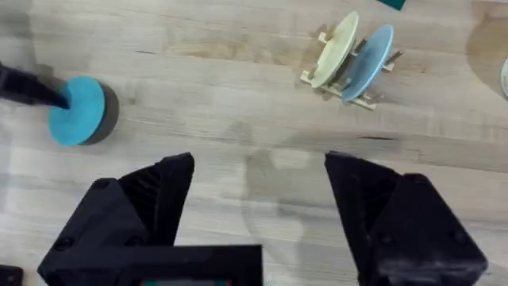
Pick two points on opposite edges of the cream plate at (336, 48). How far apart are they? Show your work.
Actual size ~ 11.2 cm
Edge pixels: (312, 86), (358, 16)
Size in the image = sqrt((358 - 312)**2 + (86 - 16)**2) = 84 px
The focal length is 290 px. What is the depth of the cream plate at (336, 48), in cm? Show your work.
Depth = focal length * actual size / size in the image = 290 * 11.2 / 84 = 38.7 cm
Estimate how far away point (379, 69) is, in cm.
35.7
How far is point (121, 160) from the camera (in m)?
0.482
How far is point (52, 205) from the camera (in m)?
0.483
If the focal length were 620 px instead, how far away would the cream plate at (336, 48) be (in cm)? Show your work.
Depth = focal length * actual size / size in the image = 620 * 11.2 / 84 = 82.7 cm
